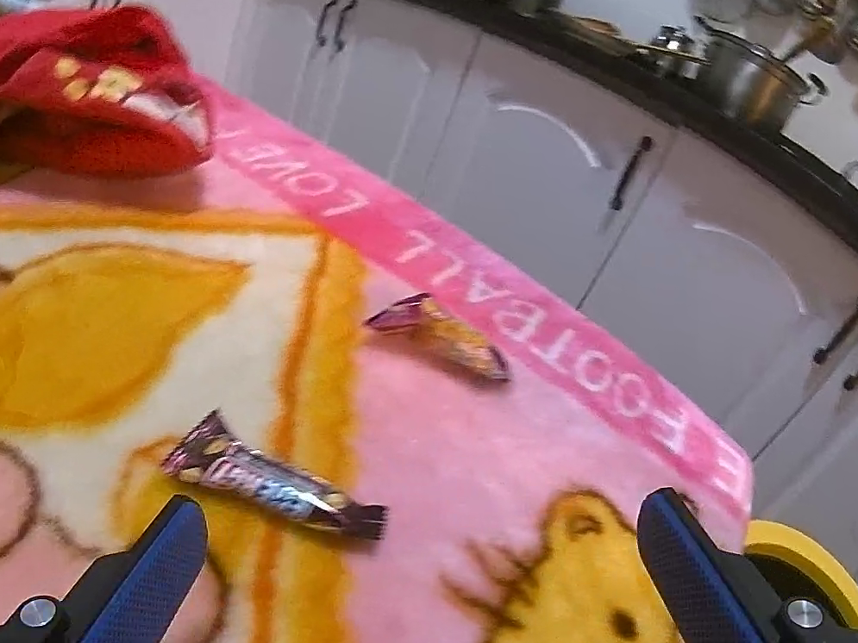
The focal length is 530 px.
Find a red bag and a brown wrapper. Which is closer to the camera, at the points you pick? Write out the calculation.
Red bag: at (97, 92), depth ≈ 24.7 cm
Brown wrapper: at (211, 458), depth ≈ 18.1 cm
Compare the depths: 18.1 < 24.7
Closer: brown wrapper
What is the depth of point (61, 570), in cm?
13.8
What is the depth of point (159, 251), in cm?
27.5
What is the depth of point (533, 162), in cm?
83.7
